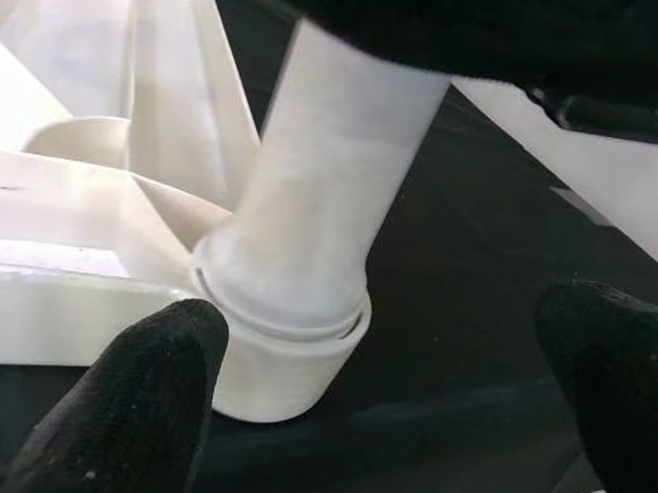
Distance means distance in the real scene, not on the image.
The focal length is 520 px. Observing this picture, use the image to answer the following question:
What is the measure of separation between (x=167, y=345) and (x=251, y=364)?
98 mm

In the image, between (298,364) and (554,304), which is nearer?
(554,304)

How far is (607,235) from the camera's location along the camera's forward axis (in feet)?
1.66

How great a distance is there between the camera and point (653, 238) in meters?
0.55

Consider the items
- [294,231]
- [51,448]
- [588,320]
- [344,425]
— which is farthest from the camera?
[344,425]

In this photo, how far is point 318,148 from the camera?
0.14 meters

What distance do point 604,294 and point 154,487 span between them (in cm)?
7.6

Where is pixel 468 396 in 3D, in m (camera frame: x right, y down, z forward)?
(0.068, 0.073, 0.249)

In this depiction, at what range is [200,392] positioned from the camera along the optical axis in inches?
3.19

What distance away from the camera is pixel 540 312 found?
0.322ft

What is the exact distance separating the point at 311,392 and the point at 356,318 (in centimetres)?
3.6

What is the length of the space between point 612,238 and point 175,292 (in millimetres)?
471

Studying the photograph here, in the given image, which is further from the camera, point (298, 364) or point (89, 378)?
point (298, 364)

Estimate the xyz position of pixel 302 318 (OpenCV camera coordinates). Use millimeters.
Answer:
(-9, 24, 170)

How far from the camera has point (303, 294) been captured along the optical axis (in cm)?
16.7

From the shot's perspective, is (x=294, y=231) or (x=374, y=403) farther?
(x=374, y=403)

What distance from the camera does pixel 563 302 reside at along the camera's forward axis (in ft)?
0.30

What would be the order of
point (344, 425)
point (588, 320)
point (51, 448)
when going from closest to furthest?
point (51, 448)
point (588, 320)
point (344, 425)

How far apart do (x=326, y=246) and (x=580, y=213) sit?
0.45 m

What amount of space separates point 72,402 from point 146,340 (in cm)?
1.4

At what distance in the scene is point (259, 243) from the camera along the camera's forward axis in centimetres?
16.2

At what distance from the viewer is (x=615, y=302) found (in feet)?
0.27

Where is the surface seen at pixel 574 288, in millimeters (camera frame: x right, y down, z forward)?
(46, 8, 94)
